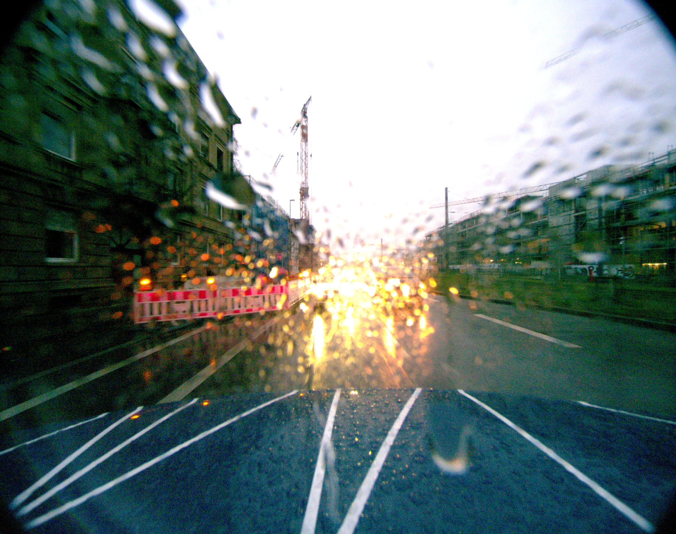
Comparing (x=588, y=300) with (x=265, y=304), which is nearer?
(x=265, y=304)

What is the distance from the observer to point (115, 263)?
10.7 m

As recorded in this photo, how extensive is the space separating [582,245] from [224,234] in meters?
64.3

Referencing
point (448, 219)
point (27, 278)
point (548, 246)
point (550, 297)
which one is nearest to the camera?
point (27, 278)

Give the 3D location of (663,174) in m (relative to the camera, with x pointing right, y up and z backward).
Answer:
(48.85, 14.31, -35.72)

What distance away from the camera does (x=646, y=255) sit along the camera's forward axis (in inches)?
1681

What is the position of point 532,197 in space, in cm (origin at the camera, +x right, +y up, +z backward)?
(4830, 1812, -5947)

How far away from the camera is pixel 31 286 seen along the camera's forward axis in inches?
284

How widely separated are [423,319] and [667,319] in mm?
7088

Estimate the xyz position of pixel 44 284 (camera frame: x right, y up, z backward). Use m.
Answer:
(-9.34, -0.48, -7.53)

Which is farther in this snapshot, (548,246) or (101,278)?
(548,246)

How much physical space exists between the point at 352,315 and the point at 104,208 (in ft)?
34.6

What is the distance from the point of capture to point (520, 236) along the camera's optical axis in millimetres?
61913

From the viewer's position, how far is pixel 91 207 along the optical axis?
29.3 ft

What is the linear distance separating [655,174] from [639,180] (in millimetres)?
1917

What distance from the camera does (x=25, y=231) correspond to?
277 inches

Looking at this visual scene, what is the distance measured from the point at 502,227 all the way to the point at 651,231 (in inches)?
1202

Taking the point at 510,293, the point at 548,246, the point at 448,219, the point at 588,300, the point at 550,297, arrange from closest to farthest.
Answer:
the point at 588,300
the point at 550,297
the point at 510,293
the point at 448,219
the point at 548,246

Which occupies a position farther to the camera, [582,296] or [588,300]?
[582,296]

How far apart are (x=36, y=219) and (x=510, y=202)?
82.4m

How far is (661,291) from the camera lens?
15.8 metres

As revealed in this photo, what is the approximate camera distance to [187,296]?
23.5 ft

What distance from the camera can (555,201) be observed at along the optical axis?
49826 millimetres
